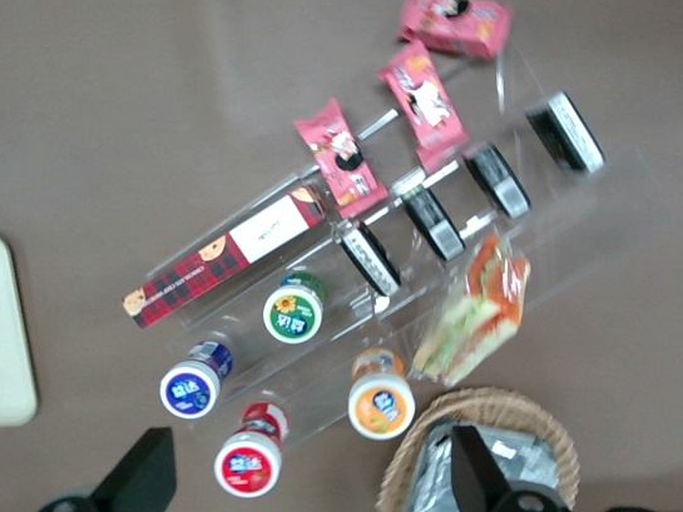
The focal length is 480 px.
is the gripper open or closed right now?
it's open, with a wide gap between the two black fingers.
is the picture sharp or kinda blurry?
it's a bit soft and blurry, so the small print is hard to read.
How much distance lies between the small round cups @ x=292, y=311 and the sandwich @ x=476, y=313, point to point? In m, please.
0.172 m.
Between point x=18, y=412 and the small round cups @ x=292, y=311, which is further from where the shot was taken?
Point x=18, y=412.
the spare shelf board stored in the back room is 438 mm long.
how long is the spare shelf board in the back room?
the spare shelf board is 438 mm long.
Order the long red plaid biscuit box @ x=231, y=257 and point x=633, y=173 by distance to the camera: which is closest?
The long red plaid biscuit box @ x=231, y=257.
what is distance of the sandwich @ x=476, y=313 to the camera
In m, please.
0.366 m.
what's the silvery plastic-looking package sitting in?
it's sitting in a round woven basket.
